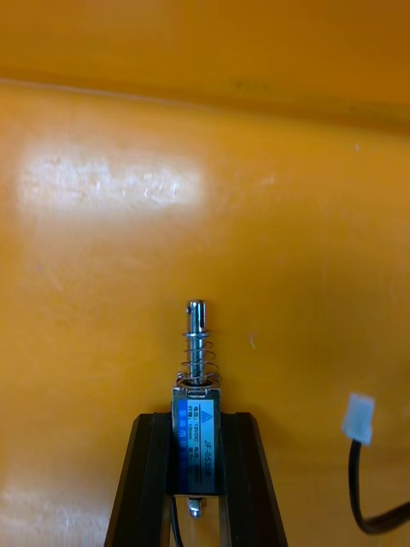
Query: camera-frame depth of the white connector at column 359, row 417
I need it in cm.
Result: 10.3 centimeters.
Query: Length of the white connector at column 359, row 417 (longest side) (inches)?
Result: 0.6 inches.
